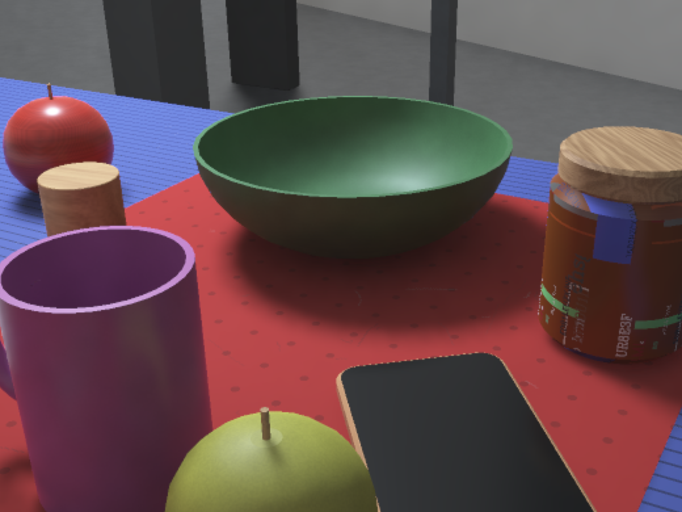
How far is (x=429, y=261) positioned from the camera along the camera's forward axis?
506mm

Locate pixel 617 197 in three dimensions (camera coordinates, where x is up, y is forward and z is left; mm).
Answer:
(25, 369, -117)

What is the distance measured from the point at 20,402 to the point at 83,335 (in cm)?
4.7

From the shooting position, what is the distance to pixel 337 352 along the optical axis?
41.9 cm

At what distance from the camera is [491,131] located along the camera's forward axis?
0.548 metres

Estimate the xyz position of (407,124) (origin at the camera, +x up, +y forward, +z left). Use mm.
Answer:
(90, 601, -45)

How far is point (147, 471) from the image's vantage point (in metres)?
0.308

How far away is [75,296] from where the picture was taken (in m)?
0.340

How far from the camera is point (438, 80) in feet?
8.030

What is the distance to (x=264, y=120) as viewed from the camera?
0.589m

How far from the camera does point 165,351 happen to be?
0.970 ft

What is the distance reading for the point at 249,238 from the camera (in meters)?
0.540

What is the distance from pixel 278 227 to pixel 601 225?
0.561ft

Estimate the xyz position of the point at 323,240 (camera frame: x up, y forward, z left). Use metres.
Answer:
(0.008, 0.464, 0.009)
